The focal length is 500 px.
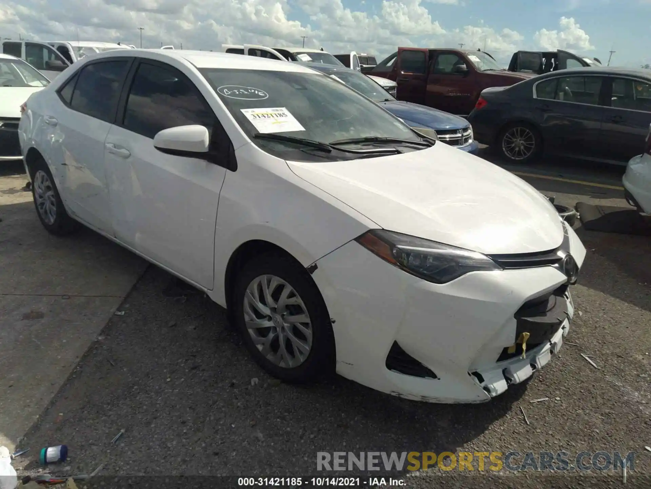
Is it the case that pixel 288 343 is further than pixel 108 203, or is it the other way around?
pixel 108 203

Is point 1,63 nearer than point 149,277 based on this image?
No

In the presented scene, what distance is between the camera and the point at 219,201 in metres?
2.70

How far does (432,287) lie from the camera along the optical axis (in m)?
2.08

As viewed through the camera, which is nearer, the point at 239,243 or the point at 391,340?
the point at 391,340

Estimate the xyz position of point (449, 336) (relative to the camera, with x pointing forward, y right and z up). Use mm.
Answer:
(2117, 526, -392)

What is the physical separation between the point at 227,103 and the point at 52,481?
2051mm

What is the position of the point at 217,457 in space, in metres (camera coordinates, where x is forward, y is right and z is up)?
(2.24, -0.49, -0.96)

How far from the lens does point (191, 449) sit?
228 centimetres

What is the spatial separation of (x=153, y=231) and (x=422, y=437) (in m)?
2.04

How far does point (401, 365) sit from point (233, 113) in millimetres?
1654

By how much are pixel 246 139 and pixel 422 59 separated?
1083 centimetres

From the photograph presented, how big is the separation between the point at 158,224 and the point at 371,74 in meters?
11.8

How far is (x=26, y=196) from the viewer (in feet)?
19.6

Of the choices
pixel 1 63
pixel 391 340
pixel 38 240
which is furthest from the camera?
pixel 1 63

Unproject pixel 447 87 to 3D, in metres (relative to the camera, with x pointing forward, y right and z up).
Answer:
(11.92, 2.91, 3.75)

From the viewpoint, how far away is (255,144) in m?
2.68

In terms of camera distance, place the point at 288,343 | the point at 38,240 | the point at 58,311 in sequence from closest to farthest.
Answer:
the point at 288,343
the point at 58,311
the point at 38,240

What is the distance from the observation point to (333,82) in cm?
381

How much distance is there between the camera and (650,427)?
2.53 m

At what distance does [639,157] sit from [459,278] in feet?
14.1

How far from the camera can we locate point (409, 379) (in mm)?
2227

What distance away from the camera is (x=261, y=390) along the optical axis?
2680 mm
